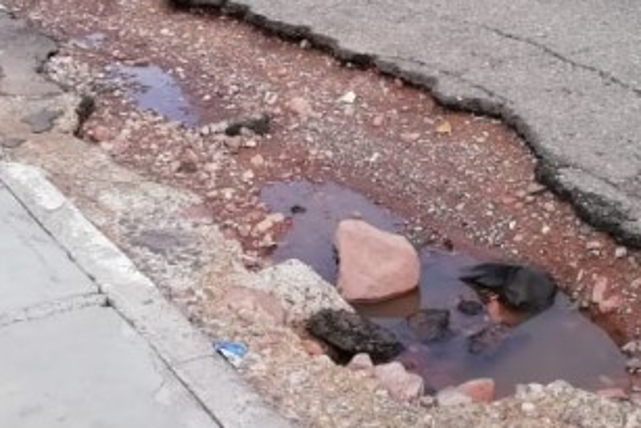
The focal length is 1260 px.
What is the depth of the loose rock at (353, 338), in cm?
421.9
